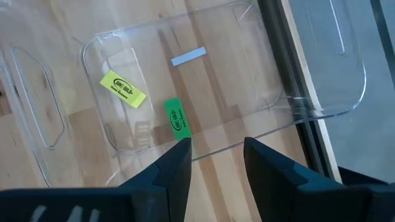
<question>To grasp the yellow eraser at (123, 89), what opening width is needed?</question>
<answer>It's about 2.0 cm across.</answer>
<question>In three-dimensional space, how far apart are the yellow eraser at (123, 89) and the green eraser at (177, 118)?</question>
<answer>Approximately 7.1 cm.</answer>
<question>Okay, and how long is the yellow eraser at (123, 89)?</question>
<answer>I make the yellow eraser at (123, 89) about 5.2 cm.</answer>
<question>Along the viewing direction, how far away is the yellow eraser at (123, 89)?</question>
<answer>Somewhere near 23.0 cm.</answer>
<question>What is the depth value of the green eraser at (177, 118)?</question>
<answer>Looks like 24.0 cm.</answer>
